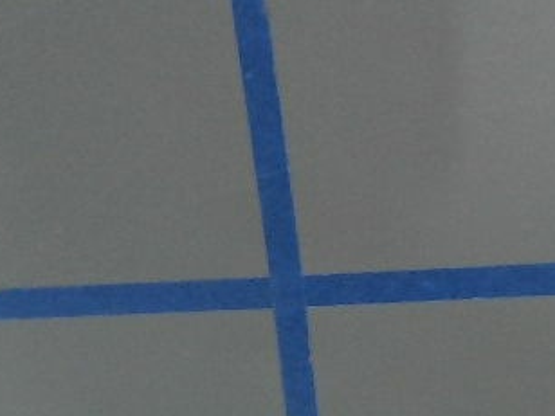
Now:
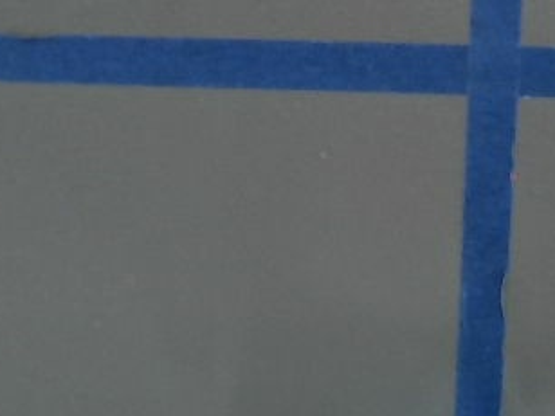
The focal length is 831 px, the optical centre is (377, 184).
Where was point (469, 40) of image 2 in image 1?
[269, 273]
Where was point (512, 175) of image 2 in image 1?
[311, 358]
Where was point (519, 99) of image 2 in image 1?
[308, 309]
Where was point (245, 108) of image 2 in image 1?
[129, 327]
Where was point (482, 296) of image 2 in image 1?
out of view
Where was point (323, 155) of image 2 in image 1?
[184, 354]
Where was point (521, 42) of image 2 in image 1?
[303, 272]
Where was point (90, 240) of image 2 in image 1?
out of view
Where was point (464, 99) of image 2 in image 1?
[270, 311]
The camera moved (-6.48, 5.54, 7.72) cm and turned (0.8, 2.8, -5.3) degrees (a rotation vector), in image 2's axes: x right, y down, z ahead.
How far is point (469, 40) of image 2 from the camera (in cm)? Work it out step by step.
Match in image 1: (269, 273)
Lens distortion: small
Without the rotation = (269, 273) rotated by (-0.8, -2.8, 5.3) degrees = (219, 273)
Shift in x = 219 − 469 = -250 px
Pixels from centre = 219 − 377 = -158 px
Depth = (focal length × move right − pixels from centre × move ahead) ÷ shift = (831 × (-6.48) − (-158) × 7.72) ÷ (-250) = (-5384.88 − (-1219.76)) ÷ (-250) = -4165.12 ÷ (-250) = 16.7 cm
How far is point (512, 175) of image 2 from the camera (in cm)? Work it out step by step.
Match in image 1: (311, 358)
Lens distortion: small
Without the rotation = (311, 358) rotated by (-0.8, -2.8, 5.3) degrees = (253, 362)
Shift in x = 253 − 512 = -259 px
Pixels from centre = 253 − 377 = -124 px
Depth = (focal length × move right − pixels from centre × move ahead) ÷ shift = (831 × (-6.48) − (-124) × 7.72) ÷ (-259) = (-5384.88 − (-957.28)) ÷ (-259) = -4427.6 ÷ (-259) = 17.1 cm
